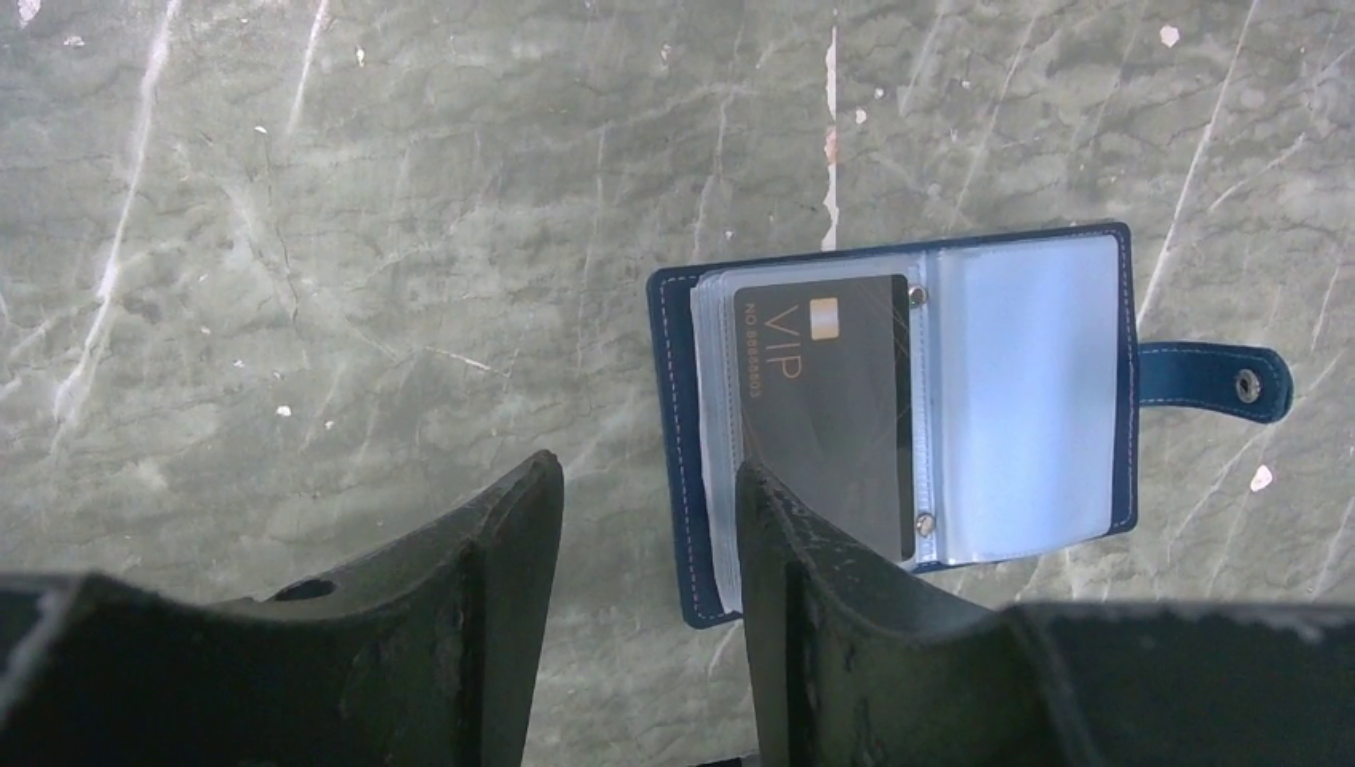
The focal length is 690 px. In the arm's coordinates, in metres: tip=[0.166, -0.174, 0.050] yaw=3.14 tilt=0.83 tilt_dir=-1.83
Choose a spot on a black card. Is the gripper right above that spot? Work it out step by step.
Black card: pixel (825, 379)
Going straight down, the gripper lands at: (610, 436)
Gap right in the picture ≈ 0.057 m
Gap up in the picture ≈ 0.016 m
Picture right, in the arm's axes = (cos(yaw), sin(yaw)) = (cos(3.14), sin(3.14)) = (-1.000, 0.002)
Picture up, in the arm's axes = (-sin(yaw), cos(yaw)) = (-0.002, -1.000)
Move = gap right × picture right + gap up × picture up = 0.057 × (-1.000, 0.002) + 0.016 × (-0.002, -1.000) = (-0.057, -0.016) m
Target = tip + move = (0.166, -0.174) + (-0.057, -0.016) = (0.109, -0.190) m
Distance to move = √((-0.057)² + (-0.016)²) = 0.059 m
Lined up (within 0.02 m)? 0.059 ≥ 0.02, so no
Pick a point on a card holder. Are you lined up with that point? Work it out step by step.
Card holder: pixel (1037, 376)
Going straight down, the gripper lands at: (610, 436)
Gap right in the picture ≈ 0.128 m
Gap up in the picture ≈ 0.016 m
Picture right, in the arm's axes = (cos(yaw), sin(yaw)) = (cos(3.14), sin(3.14)) = (-1.000, 0.002)
Picture up, in the arm's axes = (-sin(yaw), cos(yaw)) = (-0.002, -1.000)
Move = gap right × picture right + gap up × picture up = 0.128 × (-1.000, 0.002) + 0.016 × (-0.002, -1.000) = (-0.128, -0.016) m
Target = tip + move = (0.166, -0.174) + (-0.128, -0.016) = (0.038, -0.190) m
Distance to move = √((-0.128)² + (-0.016)²) = 0.129 m
Lined up (within 0.02 m)? 0.129 ≥ 0.02, so no
